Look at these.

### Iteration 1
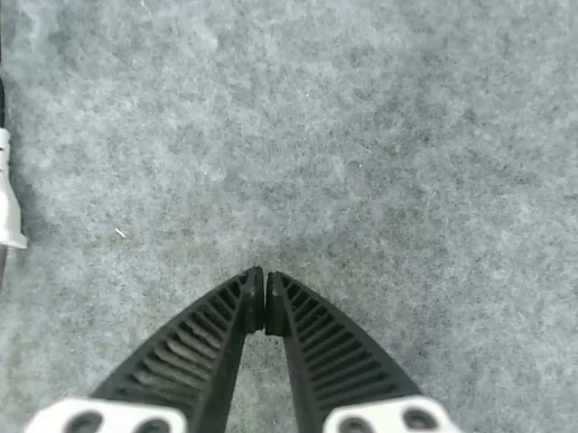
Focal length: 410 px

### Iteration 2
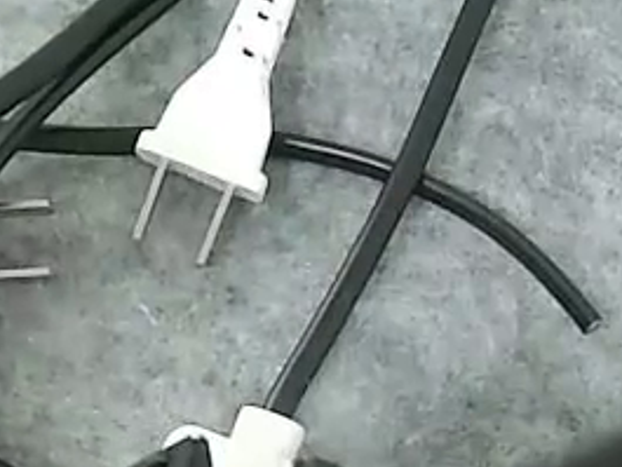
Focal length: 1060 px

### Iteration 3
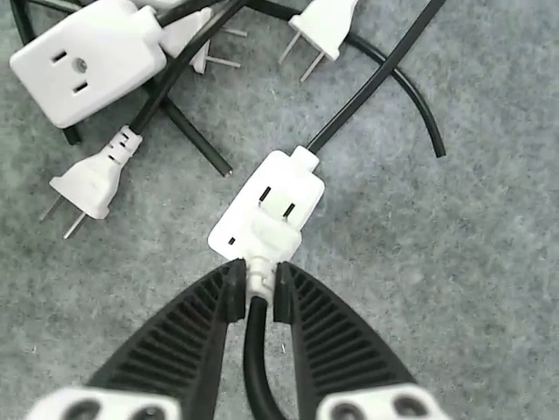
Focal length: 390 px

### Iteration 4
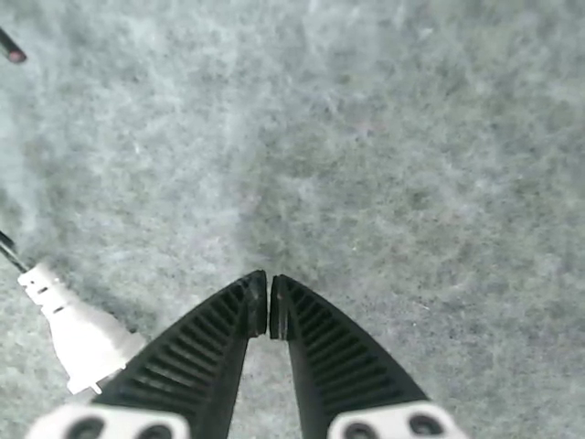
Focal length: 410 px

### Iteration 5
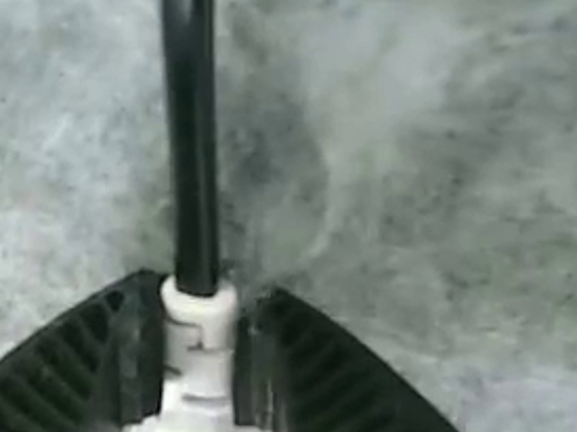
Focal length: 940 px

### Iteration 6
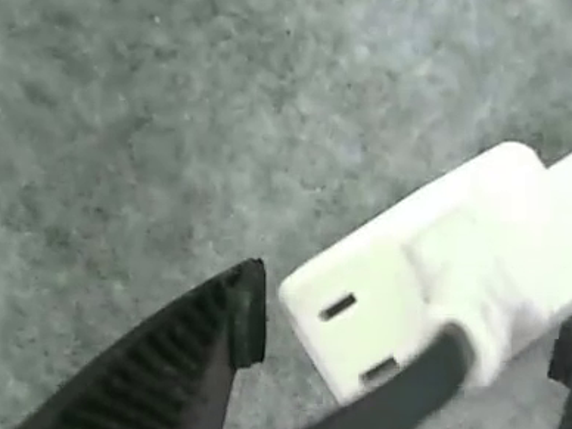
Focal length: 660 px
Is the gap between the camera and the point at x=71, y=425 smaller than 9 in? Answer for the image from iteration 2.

yes

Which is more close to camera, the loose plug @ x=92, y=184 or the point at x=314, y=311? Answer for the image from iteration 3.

Pretty sure it's the point at x=314, y=311.

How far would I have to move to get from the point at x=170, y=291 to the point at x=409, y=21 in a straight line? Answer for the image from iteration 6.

About 2.7 in apart.

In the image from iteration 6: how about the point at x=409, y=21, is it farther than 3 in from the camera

yes

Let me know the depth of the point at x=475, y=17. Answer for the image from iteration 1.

Approximately 6.2 in.

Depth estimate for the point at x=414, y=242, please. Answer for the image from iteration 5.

I'd say 4.5 in.

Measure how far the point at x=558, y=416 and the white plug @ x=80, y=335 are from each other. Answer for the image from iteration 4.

Straight line: 6.1 in.

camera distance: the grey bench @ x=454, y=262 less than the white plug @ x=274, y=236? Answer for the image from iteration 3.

no

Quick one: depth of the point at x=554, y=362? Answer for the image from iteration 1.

It's 5.7 in away.

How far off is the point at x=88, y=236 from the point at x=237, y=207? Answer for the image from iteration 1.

Around 2.0 in.

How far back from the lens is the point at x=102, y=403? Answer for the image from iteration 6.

Looks like 3.6 in.

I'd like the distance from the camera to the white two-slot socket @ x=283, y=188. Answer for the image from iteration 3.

The depth is 6.3 in.

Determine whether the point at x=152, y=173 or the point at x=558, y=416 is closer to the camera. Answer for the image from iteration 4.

the point at x=152, y=173

